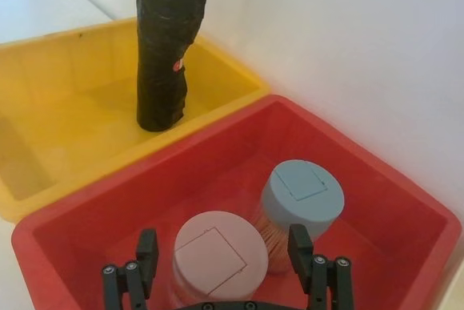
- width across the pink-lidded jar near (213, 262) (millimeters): 48
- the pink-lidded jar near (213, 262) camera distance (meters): 0.16
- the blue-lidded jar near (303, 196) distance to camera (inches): 8
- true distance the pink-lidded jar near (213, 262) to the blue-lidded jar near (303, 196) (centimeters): 8
